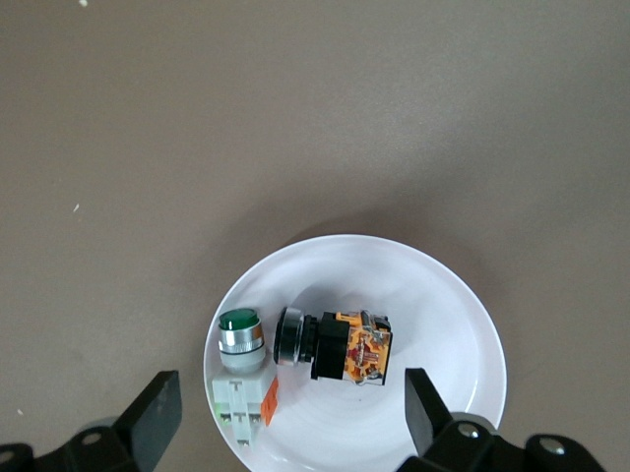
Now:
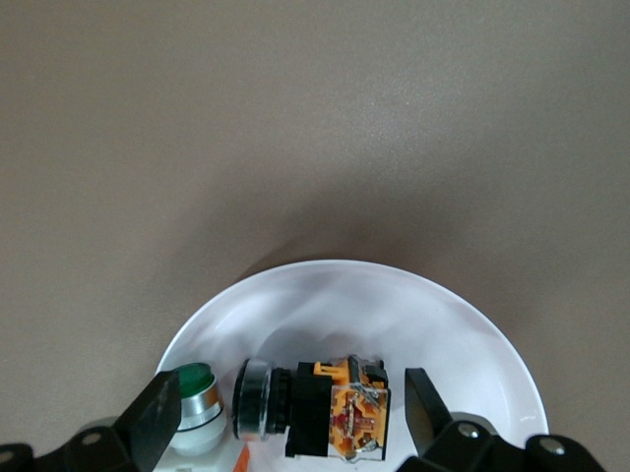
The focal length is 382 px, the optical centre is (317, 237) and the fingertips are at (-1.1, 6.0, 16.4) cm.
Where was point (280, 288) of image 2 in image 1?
[312, 255]
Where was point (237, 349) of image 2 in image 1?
[277, 300]
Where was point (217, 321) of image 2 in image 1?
[262, 278]
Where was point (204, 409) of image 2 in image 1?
[251, 340]
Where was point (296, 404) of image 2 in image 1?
[322, 339]
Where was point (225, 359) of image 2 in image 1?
[267, 307]
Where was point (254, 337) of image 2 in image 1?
[291, 291]
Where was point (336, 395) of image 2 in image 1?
[352, 334]
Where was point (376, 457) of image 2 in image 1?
[378, 383]
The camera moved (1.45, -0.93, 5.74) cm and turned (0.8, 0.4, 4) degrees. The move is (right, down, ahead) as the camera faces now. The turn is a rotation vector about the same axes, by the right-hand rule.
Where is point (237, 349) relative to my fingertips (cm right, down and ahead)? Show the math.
Match in image 1: (277, 300)
Lens distortion: small
Corrected for the turn = (277, 300) rotated by (-0.8, -0.4, -4) degrees = (279, 308)
Parallax in x = 279 - 237 = 42 px
Pixels from centre = 279 - 317 = -38 px
Depth = (focal length * move right - pixels from centre * move ahead) / parallax = (382 * 1.45 - (-38) * 5.74) / 42 = (553.9 - (-218.12)) / 42 = 772.02 / 42 = 18.4 cm
Right of the camera = (x - centre x) * depth / focal length = (237 - 317) * 18.4 / 382 = -3.9 cm
Down from the camera = (y - centre y) * depth / focal length = (349 - 237) * 18.4 / 382 = 5.4 cm
From the fingertips = (right, down, depth) - fingertips = (-3.9, 5.4, 18.4) - (-1.1, 6.0, 16.4) = (-2.8, -0.6, 2.0) cm
Would the fingertips close on that exact spot? no
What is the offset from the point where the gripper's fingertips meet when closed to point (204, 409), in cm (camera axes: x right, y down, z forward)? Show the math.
Match in image 1: (251, 340)
Lens distortion: small
Corrected for the turn = (251, 340) rotated by (-0.8, -0.4, -4) degrees = (256, 350)
Parallax in y = 350 - 409 = -59 px
Pixels from centre = 350 - 237 = 113 px
Depth = (focal length * move down - pixels from centre * move ahead) / parallax = (382 * (-0.93) - 113 * 5.74) / (-59) = (-355.26 - 648.62) / (-59) = -1003.88 / (-59) = 17.0 cm
Right of the camera = (x - centre x) * depth / focal length = (204 - 317) * 17.0 / 382 = -5.0 cm
Down from the camera = (y - centre y) * depth / focal length = (409 - 237) * 17.0 / 382 = 7.7 cm
From the fingertips = (right, down, depth) - fingertips = (-5.0, 7.7, 17.0) - (-1.1, 6.0, 16.4) = (-3.9, 1.7, 0.6) cm
Would the fingertips close on that exact spot? maybe
